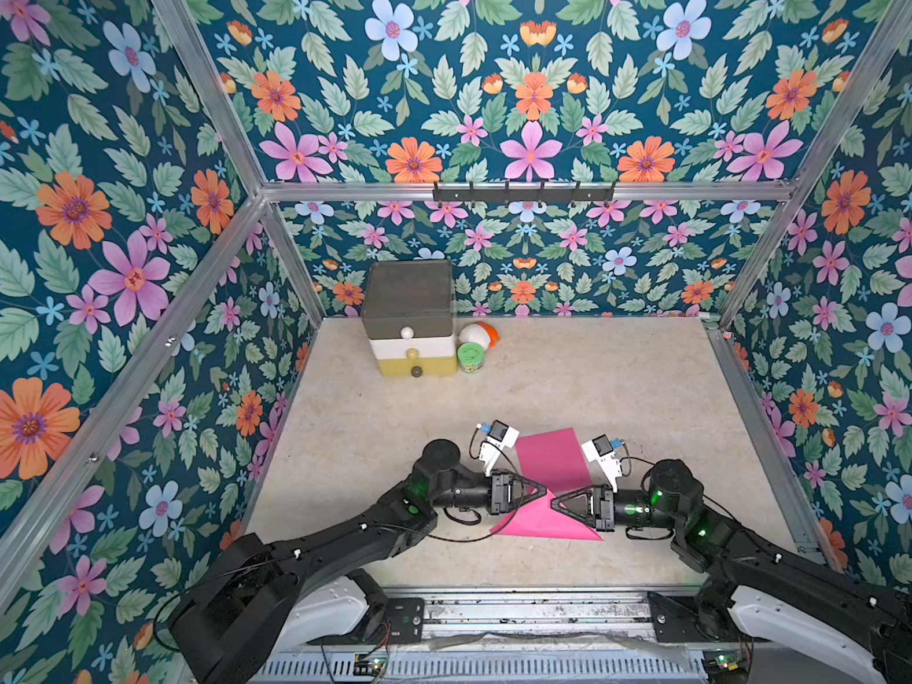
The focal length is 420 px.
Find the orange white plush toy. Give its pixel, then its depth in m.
(482, 333), 1.118 m
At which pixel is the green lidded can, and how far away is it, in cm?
(472, 355), 107.6 cm
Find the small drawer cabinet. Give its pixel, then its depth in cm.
(407, 315), 94.9 cm
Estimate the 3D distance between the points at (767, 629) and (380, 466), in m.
0.741
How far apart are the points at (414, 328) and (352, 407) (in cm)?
26.8
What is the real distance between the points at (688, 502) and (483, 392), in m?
0.587
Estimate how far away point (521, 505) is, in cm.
68.8
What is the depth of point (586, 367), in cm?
111.9
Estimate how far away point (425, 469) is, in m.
0.606
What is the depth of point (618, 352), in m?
1.157
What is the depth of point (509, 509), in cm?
67.7
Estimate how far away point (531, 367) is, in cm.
111.8
